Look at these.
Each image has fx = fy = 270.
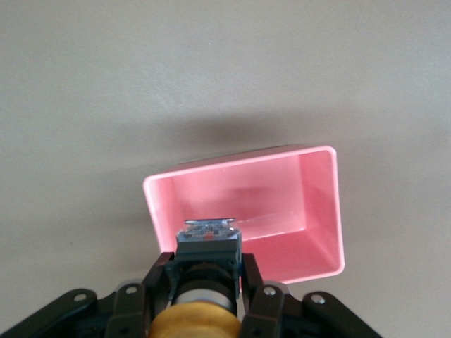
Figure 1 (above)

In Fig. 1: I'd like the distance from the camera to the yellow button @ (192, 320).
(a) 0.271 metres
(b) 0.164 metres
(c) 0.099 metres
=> (c) 0.099 metres
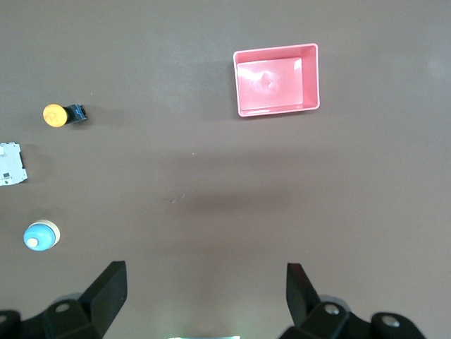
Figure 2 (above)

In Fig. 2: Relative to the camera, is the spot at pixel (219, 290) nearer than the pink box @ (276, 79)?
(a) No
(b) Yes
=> (a) No
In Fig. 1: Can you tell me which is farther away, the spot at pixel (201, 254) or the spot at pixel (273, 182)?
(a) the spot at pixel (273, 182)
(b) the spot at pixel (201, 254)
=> (a) the spot at pixel (273, 182)
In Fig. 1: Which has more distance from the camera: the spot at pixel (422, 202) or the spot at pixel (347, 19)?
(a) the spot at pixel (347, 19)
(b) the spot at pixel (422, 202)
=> (b) the spot at pixel (422, 202)
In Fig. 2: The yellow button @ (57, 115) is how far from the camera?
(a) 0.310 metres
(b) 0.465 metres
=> (b) 0.465 metres
